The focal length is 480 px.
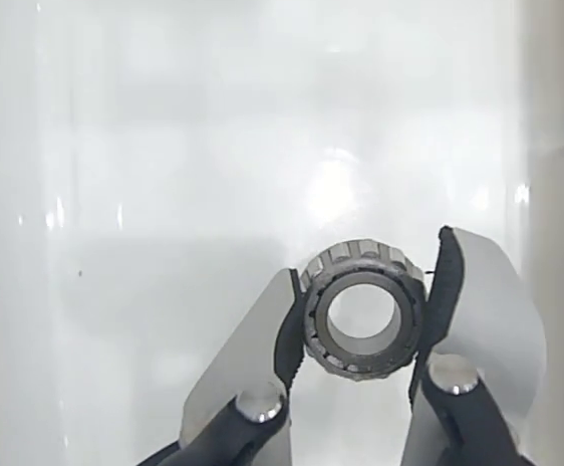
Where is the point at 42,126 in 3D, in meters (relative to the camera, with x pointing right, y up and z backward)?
(-0.081, 0.036, -0.175)

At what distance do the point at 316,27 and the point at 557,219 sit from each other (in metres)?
0.107

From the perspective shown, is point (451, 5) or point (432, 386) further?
point (451, 5)

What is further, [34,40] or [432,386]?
[34,40]

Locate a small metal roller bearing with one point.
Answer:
(364, 323)

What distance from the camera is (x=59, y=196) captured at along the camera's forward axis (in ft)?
0.572

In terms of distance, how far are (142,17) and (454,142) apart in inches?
4.55

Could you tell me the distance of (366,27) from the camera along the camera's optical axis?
0.171m

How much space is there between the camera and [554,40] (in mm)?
156

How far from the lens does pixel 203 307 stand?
0.564ft

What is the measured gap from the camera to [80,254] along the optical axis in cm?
17.4

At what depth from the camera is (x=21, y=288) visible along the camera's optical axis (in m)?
0.174

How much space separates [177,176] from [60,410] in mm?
92

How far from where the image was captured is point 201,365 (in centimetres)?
17.1

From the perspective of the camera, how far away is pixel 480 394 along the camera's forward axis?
0.267ft

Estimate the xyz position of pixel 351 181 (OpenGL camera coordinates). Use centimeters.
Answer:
(2.4, 1.8, -17.1)

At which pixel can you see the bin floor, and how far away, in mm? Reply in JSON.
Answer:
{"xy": [275, 92], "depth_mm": 172}

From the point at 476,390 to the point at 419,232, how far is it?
0.093m
